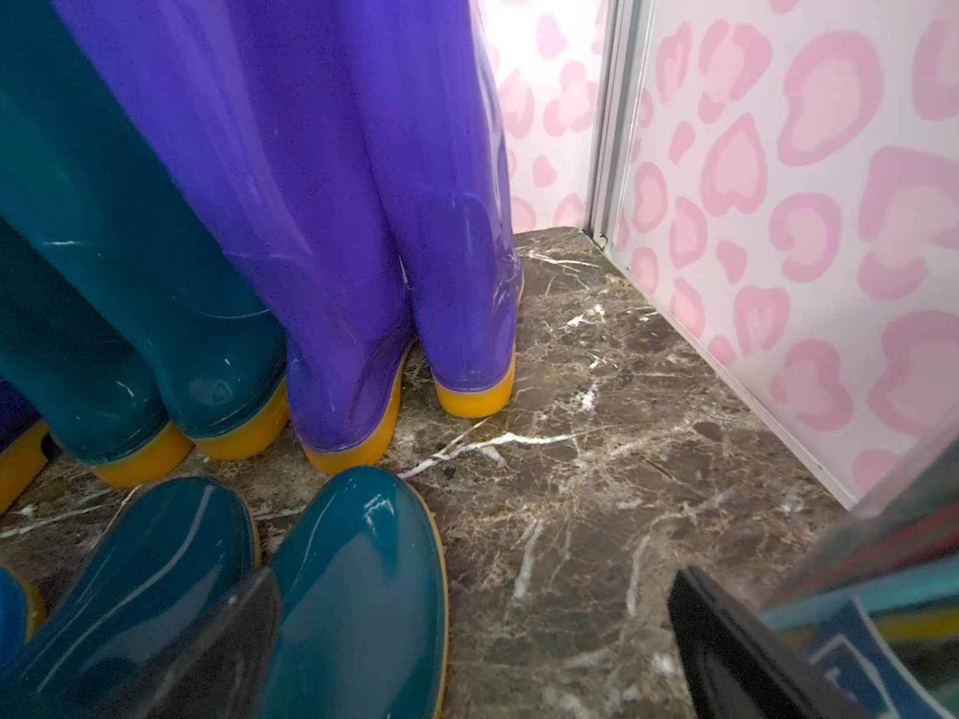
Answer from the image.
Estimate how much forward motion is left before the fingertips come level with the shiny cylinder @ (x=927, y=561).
11 millimetres.
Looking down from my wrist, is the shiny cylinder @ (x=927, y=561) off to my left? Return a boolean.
false
